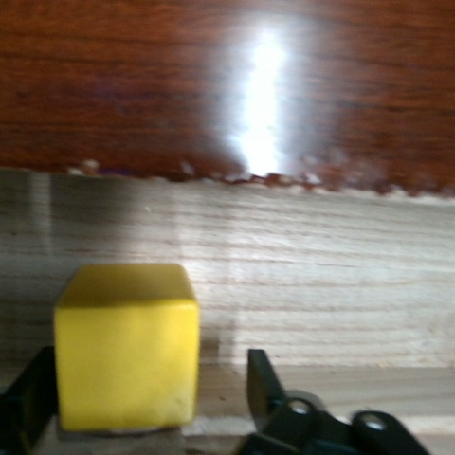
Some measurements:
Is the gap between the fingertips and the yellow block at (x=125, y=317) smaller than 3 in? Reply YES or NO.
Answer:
YES.
